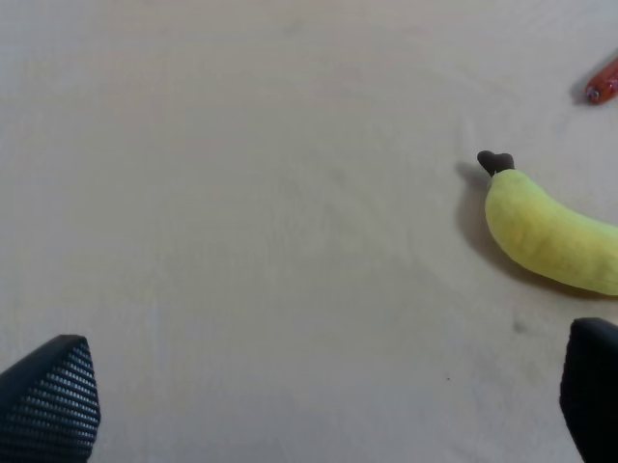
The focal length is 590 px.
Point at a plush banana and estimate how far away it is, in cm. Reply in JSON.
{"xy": [561, 245], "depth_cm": 39.0}
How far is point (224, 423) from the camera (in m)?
0.354
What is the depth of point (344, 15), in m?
0.587
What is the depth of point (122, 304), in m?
0.395
